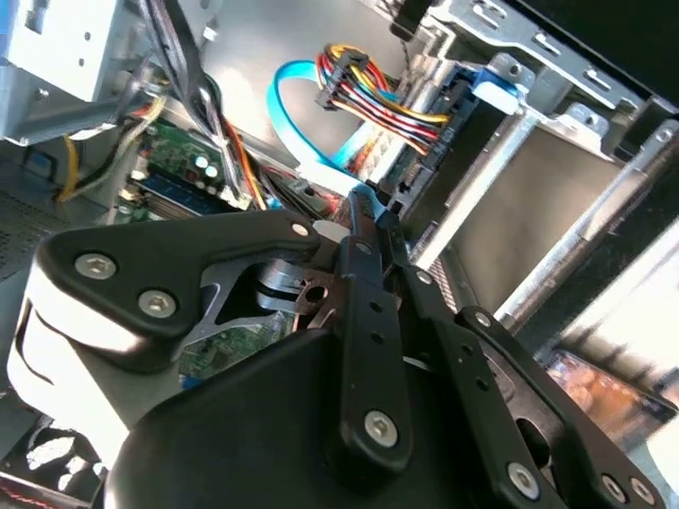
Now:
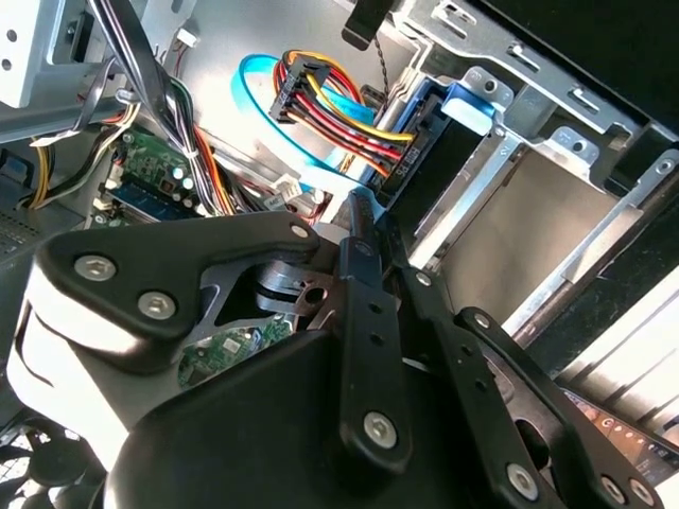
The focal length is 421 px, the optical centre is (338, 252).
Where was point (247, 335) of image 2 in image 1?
hidden
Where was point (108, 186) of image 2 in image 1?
[135, 176]
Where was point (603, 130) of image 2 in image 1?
[613, 105]
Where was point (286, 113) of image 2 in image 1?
[332, 101]
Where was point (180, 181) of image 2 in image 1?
[204, 170]
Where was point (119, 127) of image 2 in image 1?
[144, 120]
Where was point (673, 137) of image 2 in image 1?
[672, 109]
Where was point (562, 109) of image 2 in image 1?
[578, 88]
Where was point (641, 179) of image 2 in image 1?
[644, 146]
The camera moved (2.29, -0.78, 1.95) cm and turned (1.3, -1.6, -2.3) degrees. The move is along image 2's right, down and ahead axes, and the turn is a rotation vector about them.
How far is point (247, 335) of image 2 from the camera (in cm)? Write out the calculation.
Same point in image 1: hidden, so can't triangulate
Estimated depth ≈ 35.7 cm
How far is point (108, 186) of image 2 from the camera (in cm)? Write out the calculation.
Same point in image 1: (135, 176)
Lens distortion: small
With the camera's turn undone = (135, 176) rotated by (-1.3, 1.6, 2.3) degrees = (153, 179)
Shift in x = 153 - 108 = 45 px
Pixels from centre = 153 - 338 = -185 px
Depth = (focal length × move right - pixels from centre × move ahead) / shift = (421 × 2.29 - (-185) × 1.95) / 45 = (964.09 - (-360.75)) / 45 = 1324.84 / 45 = 29.4 cm
